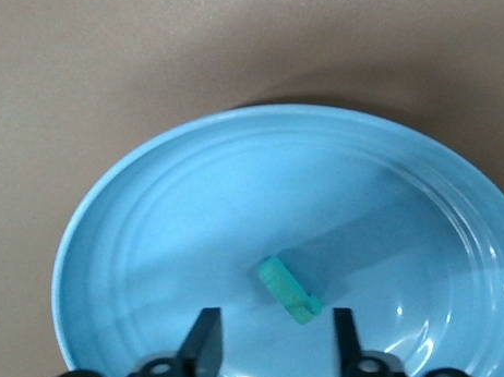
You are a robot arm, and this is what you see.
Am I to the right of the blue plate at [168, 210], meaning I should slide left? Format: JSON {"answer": true}
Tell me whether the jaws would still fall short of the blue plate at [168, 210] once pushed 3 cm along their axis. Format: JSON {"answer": false}
